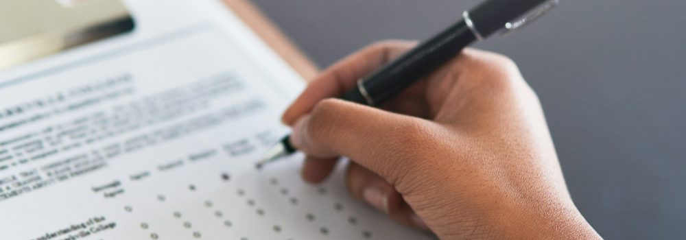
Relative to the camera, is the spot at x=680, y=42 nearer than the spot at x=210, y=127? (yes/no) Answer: No
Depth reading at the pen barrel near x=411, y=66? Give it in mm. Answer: 403
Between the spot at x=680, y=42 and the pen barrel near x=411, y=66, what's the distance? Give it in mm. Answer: 151
